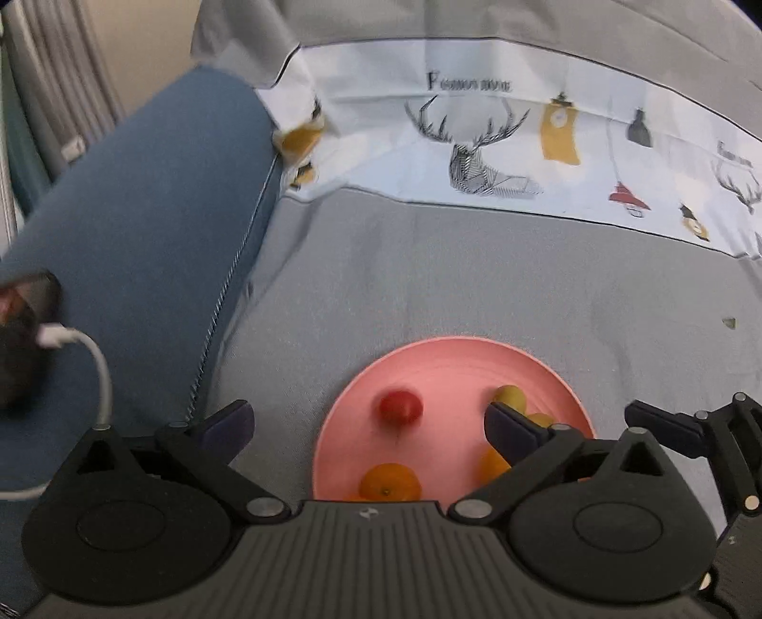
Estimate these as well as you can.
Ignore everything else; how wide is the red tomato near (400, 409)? around 31 millimeters
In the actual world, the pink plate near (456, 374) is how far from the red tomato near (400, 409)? around 54 millimeters
